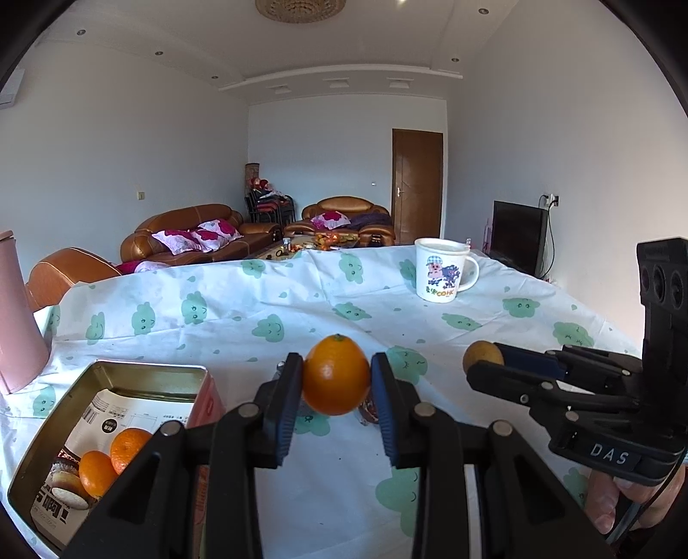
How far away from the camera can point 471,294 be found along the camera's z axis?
437 mm

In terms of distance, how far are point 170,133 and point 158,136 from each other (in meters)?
0.215

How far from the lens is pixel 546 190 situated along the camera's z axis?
4.315 feet

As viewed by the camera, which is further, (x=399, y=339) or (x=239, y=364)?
(x=399, y=339)

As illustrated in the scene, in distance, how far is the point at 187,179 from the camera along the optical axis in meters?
2.818

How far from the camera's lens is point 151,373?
193 millimetres

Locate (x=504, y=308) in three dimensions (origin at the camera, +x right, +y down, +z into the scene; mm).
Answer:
(273, 24, 368)

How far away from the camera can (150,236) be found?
2.042 metres

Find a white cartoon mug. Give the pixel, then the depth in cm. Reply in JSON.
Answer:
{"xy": [443, 270], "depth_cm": 40.3}

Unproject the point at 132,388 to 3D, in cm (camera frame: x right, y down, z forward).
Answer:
(-21.3, 9.9, 20.0)

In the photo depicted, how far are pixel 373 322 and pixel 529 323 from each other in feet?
0.803

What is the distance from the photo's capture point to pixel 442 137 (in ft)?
11.919

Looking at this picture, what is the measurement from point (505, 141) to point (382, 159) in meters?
2.437

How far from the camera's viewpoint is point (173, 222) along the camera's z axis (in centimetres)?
242.1

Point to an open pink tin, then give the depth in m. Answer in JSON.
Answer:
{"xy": [151, 370], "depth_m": 0.191}

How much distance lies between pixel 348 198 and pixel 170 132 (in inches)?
111.17

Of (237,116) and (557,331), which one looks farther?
(237,116)

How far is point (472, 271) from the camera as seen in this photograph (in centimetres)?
43.8

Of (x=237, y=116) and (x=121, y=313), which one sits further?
(x=237, y=116)
